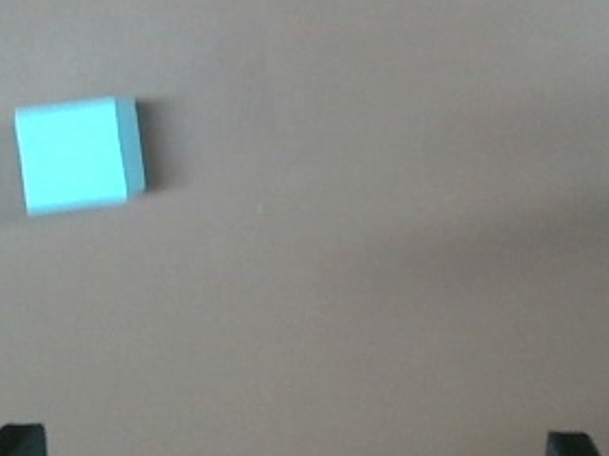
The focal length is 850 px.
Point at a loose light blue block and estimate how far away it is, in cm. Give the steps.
Location: (77, 153)
Edges: (20, 163), (142, 148)
Apparent span = sqrt((142 - 20)^2 + (163 - 148)^2) = 123 px
Physical span: about 7.1 cm
Distance from the camera = focal length * physical span / apparent span = 850 * 7.1 / 123 = 49.1 cm
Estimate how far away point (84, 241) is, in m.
0.56
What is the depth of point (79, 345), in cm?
56.0
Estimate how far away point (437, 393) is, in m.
0.57
